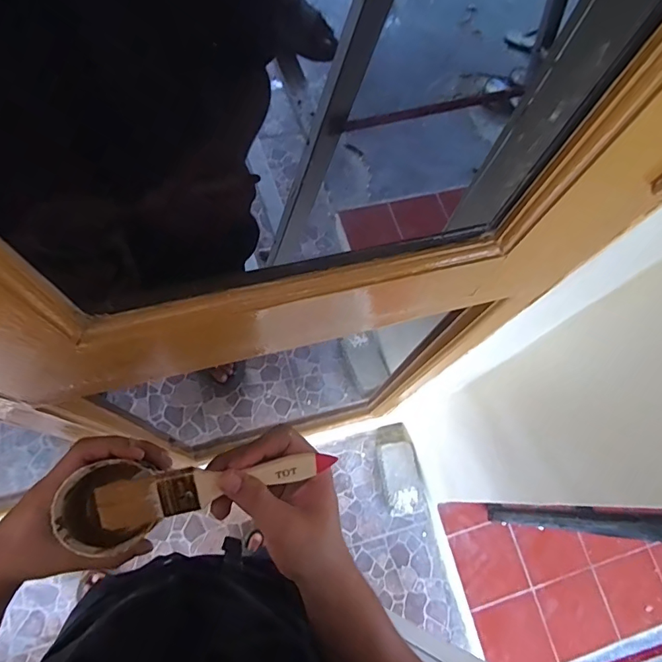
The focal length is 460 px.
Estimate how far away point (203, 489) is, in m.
0.313
